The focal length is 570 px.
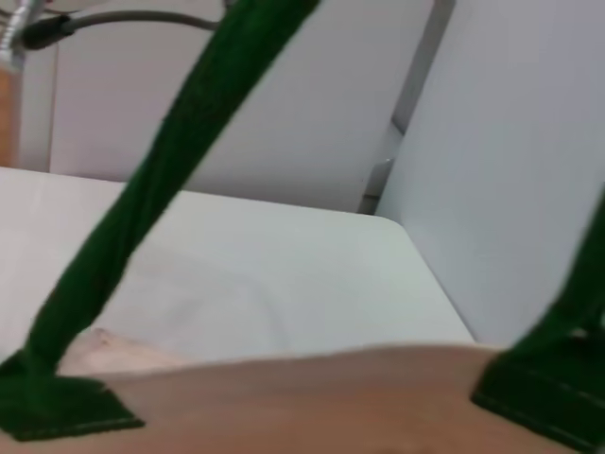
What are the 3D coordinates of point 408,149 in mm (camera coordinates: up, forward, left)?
(100, 733, -128)

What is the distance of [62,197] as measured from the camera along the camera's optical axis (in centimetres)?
57.8

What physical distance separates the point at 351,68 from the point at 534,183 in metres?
0.256

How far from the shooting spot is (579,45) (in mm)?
472

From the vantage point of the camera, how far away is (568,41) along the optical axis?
48.5 centimetres

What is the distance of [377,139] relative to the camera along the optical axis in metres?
0.730

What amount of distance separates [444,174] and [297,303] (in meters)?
0.243

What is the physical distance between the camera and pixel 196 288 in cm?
50.7

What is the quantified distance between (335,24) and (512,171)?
0.248m

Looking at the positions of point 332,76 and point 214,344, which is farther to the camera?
point 332,76

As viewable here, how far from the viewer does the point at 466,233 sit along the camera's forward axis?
60.6cm

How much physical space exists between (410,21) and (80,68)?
359 millimetres

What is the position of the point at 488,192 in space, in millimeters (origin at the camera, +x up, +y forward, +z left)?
(36, 580, -181)

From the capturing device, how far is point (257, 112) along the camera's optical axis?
0.653m

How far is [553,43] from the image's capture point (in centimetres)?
50.1
